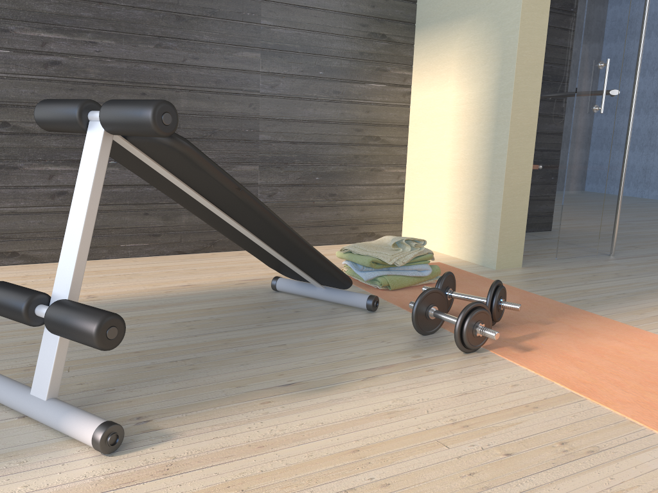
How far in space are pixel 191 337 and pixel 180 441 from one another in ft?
2.19

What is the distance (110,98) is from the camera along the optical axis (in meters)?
2.84

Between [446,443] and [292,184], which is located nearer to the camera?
[446,443]

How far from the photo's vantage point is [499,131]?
3017 mm

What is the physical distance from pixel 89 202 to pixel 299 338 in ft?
2.86

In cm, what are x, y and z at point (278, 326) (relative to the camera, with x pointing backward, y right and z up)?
(-206, -18, -29)

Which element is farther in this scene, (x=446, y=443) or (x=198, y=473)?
(x=446, y=443)

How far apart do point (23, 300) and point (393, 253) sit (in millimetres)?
1655

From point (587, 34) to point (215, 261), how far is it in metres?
2.38

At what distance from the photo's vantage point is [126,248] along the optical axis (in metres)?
3.02

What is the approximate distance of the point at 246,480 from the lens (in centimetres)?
114

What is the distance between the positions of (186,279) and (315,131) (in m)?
1.27

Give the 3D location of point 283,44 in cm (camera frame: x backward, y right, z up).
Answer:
(-321, -26, 114)

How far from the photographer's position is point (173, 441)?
1.27 m

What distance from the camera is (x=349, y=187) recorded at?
141 inches

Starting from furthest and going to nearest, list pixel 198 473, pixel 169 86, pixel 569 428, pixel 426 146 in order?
pixel 426 146 > pixel 169 86 > pixel 569 428 > pixel 198 473

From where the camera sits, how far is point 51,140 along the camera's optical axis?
108 inches

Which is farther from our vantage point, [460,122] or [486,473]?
[460,122]

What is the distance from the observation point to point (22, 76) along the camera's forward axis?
2.65 m

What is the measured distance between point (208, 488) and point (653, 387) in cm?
130

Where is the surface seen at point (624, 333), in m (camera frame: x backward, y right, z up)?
(-2.13, 1.10, -0.32)

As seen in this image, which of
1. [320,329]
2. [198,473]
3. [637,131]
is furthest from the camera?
[637,131]

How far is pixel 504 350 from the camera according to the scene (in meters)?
1.90
